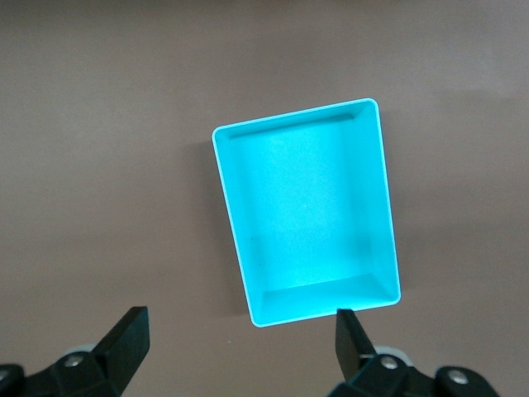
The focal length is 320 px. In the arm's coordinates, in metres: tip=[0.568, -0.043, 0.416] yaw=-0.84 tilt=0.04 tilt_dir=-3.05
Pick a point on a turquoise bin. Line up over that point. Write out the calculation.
Turquoise bin: at (321, 303)
Where the gripper would land: (263, 198)
Error right in the picture ≈ 0.096 m
Error up in the picture ≈ -0.168 m
Picture right, in the arm's axes = (cos(yaw), sin(yaw)) = (cos(-0.84), sin(-0.84)) = (0.667, -0.745)
Picture up, in the arm's axes = (-sin(yaw), cos(yaw)) = (0.745, 0.667)
Move = error right × picture right + error up × picture up = 0.096 × (0.667, -0.745) + (-0.168) × (0.745, 0.667) = (-0.061, -0.184) m
Goal = tip + move = (0.568, -0.043) + (-0.061, -0.184) = (0.507, -0.227) m
Length of the move = √((-0.061)² + (-0.184)²) = 0.194 m
Lined up to begin with (within 0.02 m)? 0.194 ≥ 0.02, so no
